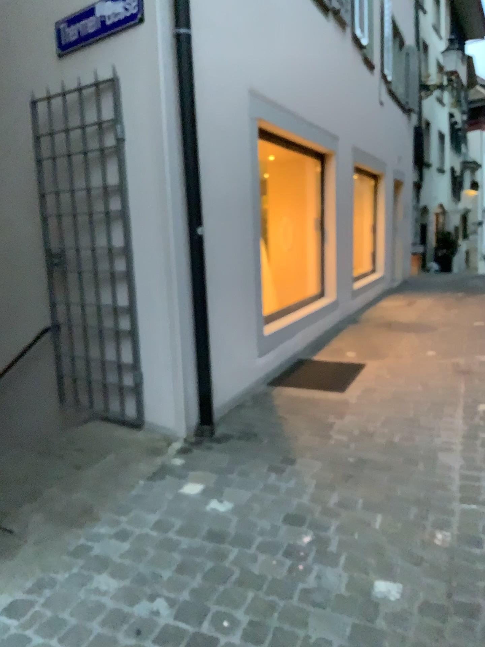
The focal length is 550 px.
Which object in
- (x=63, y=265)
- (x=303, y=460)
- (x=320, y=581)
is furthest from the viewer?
(x=63, y=265)

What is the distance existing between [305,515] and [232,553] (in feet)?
1.37

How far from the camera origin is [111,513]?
7.97 feet

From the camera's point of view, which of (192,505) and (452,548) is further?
(192,505)

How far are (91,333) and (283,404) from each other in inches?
55.7

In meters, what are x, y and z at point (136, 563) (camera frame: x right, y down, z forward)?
(-0.40, 0.93, 2.05)

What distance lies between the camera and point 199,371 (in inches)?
130

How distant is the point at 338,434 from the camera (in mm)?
3258

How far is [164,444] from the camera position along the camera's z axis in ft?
10.4

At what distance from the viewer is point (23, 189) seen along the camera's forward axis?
4137 millimetres

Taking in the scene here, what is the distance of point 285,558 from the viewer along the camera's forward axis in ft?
6.80

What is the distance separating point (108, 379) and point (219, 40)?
90.5 inches

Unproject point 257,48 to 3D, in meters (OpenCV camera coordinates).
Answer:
(0.12, -2.00, 4.06)

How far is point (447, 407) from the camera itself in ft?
11.9

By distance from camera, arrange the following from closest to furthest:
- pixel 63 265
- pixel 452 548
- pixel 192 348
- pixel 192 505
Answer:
pixel 452 548
pixel 192 505
pixel 192 348
pixel 63 265

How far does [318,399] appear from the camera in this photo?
12.8ft

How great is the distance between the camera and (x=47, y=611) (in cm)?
181

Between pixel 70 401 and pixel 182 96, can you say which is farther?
pixel 70 401

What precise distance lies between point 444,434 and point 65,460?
2.17 meters

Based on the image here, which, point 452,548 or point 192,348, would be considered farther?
point 192,348

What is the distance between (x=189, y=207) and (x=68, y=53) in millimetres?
1331

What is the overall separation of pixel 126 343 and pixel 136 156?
1.15 meters

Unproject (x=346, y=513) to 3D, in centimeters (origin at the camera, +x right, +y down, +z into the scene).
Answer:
(46, 86, 239)
